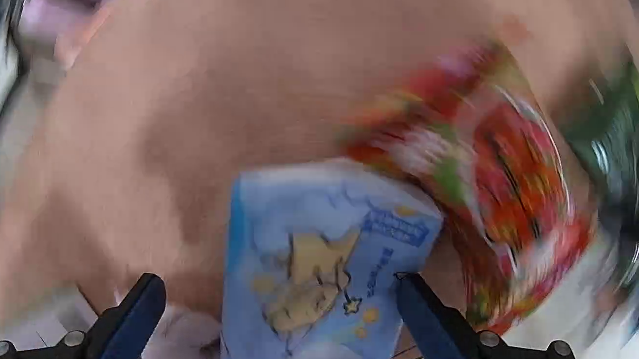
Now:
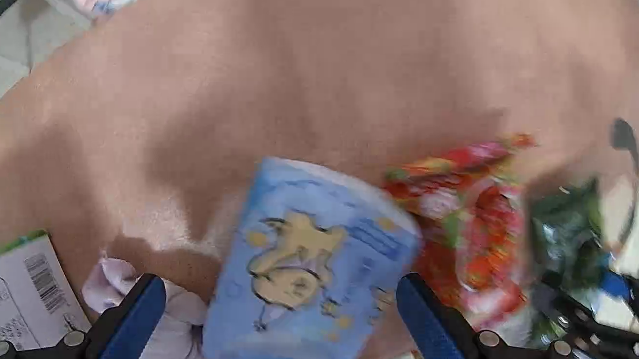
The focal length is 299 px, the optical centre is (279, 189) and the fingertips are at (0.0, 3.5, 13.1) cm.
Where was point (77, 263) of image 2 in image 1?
[103, 304]
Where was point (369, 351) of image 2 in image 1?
[407, 341]
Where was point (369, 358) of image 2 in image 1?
[409, 350]
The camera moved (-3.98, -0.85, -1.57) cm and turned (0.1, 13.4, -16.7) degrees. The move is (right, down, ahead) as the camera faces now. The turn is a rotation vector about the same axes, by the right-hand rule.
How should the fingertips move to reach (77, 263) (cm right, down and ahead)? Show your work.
Match in image 1: (103, 304)
Lens distortion: significant, but it mostly cancels in the depth
Corrected for the turn = (103, 304) rotated by (-0.1, -13.4, 16.7) degrees = (-42, 250)
Parallax in x = -42 - 77 = -119 px
Pixels from centre = -42 - 279 = -321 px
Depth = (focal length · move right - pixels from centre · move ahead) / parallax = (299 · (-3.98) - (-321) · (-1.57)) / (-119) = (-1190.02 - 503.97) / (-119) = -1693.99 / (-119) = 14.2 cm
Right of the camera ≈ -11.8 cm
Down from the camera ≈ 4.3 cm
From the fingertips = (right, down, depth) - fingertips = (-11.8, 4.3, 14.2) - (0.0, 3.5, 13.1) = (-11.8, 0.8, 1.1) cm
Would closing now pinch that exact spot? no
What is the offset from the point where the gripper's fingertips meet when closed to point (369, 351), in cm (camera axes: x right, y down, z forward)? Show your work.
Match in image 1: (407, 341)
Lens distortion: significant, but it mostly cancels in the depth
Corrected for the turn = (407, 341) rotated by (-0.1, -13.4, 16.7) degrees = (286, 353)
Parallax in x = 286 - 369 = -83 px
Pixels from centre = 286 - 279 = 7 px
Depth = (focal length · move right - pixels from centre · move ahead) / parallax = (299 · (-3.98) - 7 · (-1.57)) / (-83) = (-1190.02 - (-10.99)) / (-83) = -1179.03 / (-83) = 14.2 cm
Right of the camera ≈ 4.9 cm
Down from the camera ≈ 8.9 cm
From the fingertips = (right, down, depth) - fingertips = (4.9, 8.9, 14.2) - (0.0, 3.5, 13.1) = (4.9, 5.4, 1.1) cm
Would closing now pinch that exact spot? no
